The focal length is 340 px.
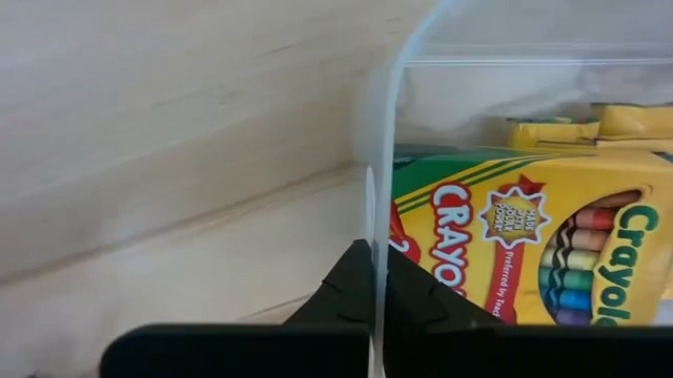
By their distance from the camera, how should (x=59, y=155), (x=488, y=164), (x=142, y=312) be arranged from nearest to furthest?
1. (x=488, y=164)
2. (x=59, y=155)
3. (x=142, y=312)

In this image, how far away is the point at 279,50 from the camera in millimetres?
138

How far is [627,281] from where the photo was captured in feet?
0.414

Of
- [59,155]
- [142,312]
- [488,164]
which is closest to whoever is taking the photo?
[488,164]

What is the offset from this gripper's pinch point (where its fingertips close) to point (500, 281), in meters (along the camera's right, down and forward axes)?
(0.050, 0.015, 0.017)

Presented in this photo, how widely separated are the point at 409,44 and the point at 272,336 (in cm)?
13.9

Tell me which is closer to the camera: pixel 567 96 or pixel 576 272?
pixel 576 272

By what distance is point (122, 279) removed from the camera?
15.8 cm

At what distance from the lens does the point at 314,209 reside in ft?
0.522

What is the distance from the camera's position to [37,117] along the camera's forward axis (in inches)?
5.30

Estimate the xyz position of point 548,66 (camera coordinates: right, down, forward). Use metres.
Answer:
(0.093, -0.056, 0.151)

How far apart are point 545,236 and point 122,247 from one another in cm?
17.6

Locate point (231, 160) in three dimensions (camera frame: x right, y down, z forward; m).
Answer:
(-0.047, -0.014, 0.148)

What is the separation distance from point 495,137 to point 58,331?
0.739ft

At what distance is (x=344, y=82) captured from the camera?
145 millimetres

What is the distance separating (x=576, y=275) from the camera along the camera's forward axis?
125 mm

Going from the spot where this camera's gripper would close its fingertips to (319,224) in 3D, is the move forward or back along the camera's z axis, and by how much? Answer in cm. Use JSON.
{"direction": "forward", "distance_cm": 5.2}

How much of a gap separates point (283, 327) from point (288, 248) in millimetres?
130

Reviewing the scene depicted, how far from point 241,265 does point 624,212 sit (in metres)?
0.157

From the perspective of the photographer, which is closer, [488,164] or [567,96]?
[488,164]

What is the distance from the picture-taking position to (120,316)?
0.534ft

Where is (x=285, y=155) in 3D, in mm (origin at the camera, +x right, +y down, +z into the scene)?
(-24, -16, 151)

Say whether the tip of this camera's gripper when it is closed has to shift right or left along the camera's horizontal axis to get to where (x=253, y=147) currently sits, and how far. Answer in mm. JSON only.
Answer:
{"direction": "left", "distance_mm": 47}

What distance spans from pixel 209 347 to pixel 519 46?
16.7 cm

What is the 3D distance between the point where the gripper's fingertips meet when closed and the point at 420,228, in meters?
0.025

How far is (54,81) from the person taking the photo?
13.2 centimetres
